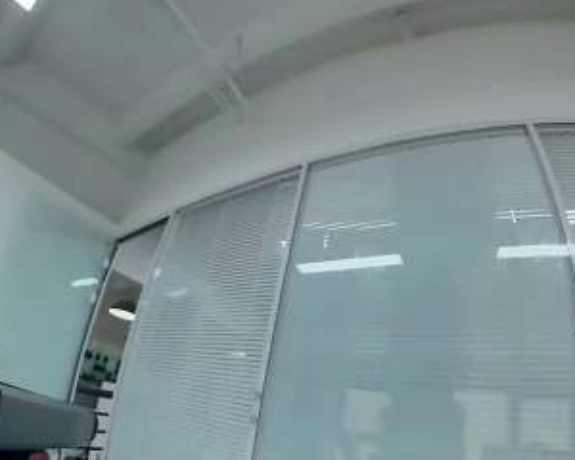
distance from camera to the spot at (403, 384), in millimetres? The depth is 739 mm.
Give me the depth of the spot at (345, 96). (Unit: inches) It's about 73.0 in away.
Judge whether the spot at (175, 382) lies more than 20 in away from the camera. yes
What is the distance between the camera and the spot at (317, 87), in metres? Roughly 2.120 m.
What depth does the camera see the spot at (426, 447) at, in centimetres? About 59.3 cm.
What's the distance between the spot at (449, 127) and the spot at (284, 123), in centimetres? It comes to 106.8 cm.
